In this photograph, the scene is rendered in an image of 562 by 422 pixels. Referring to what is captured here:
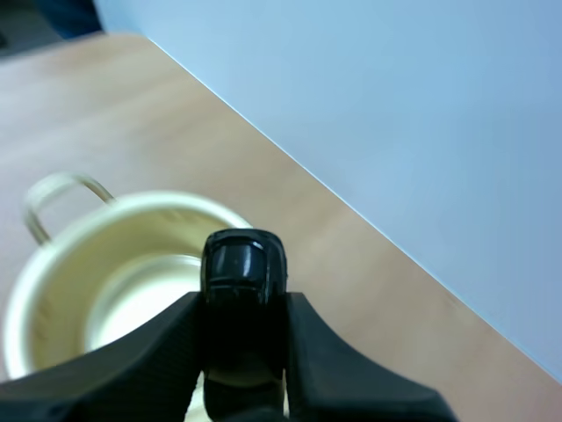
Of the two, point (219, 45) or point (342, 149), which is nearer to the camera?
point (342, 149)

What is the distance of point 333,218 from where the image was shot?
0.353 meters

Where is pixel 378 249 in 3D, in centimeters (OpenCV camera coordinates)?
(9.5, 3.5, 34.0)

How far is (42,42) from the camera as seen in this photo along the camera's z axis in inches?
56.92

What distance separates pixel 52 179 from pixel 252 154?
0.660 feet

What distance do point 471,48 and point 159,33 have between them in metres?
0.403

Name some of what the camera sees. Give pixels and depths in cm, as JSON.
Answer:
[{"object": "pot", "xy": [115, 282], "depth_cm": 26.7}, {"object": "small black toy car", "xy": [244, 289], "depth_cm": 10.5}]

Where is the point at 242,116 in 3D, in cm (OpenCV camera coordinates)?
(-4.9, -12.0, 41.5)

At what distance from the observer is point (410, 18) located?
218mm

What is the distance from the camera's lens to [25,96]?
0.385 meters

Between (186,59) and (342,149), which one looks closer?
(342,149)

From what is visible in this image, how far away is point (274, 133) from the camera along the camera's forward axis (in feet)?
1.283

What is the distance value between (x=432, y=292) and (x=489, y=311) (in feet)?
0.162

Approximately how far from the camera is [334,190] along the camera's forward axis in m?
0.370

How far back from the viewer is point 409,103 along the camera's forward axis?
0.251 m

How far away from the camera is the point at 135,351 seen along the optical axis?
0.239ft

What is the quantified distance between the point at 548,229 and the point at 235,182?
268mm

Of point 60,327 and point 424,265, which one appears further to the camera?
point 424,265
